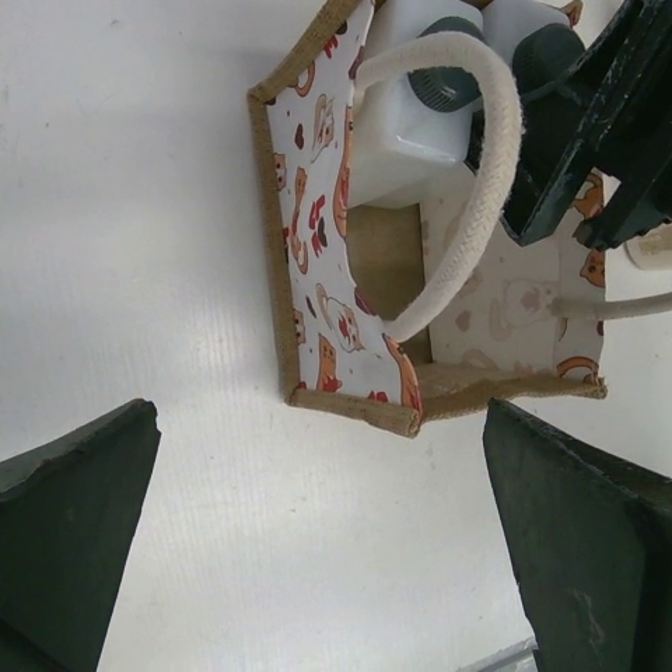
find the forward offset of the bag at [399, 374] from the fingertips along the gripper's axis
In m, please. 0.069m.
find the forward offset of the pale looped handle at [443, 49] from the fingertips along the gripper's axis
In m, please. 0.106m.
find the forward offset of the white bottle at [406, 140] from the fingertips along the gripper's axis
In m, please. 0.142m.
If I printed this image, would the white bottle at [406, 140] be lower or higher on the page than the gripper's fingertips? Higher.
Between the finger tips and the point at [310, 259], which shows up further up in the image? The point at [310, 259].
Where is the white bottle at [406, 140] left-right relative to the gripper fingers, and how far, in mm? 36mm right.
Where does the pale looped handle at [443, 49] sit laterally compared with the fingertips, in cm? 3.8cm right.
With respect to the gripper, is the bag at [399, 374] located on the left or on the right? Right.
